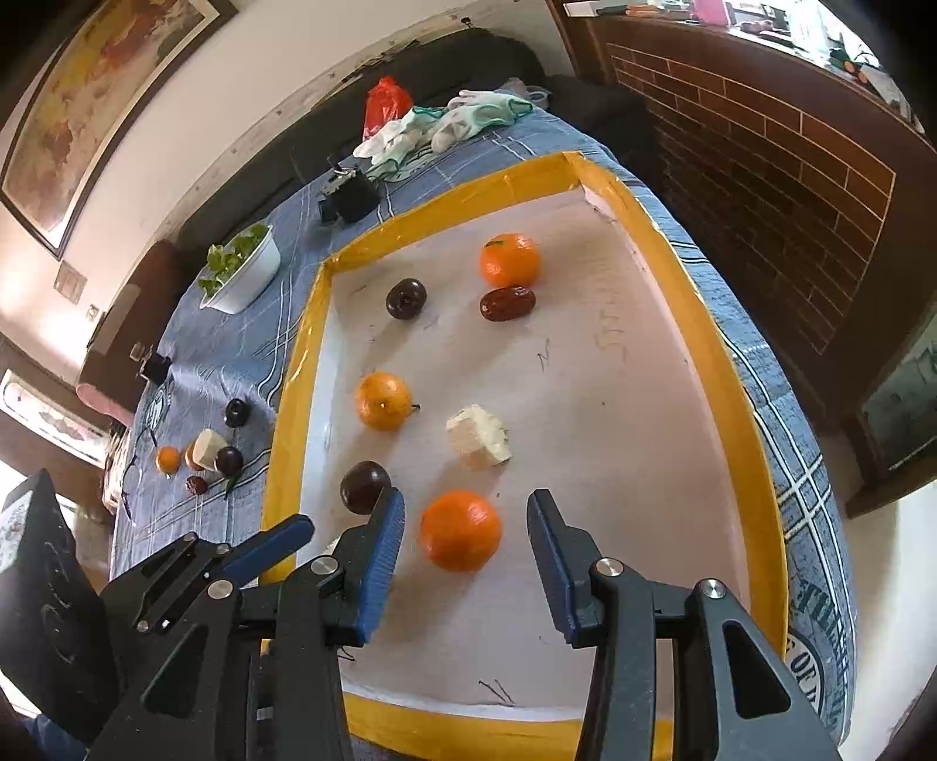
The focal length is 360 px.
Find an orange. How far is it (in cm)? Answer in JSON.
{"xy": [461, 530], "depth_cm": 13.5}
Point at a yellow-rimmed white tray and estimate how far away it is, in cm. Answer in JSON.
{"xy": [293, 381], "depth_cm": 22.3}
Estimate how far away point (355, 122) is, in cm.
105.0
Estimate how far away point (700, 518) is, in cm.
11.9
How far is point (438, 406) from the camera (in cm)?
20.4
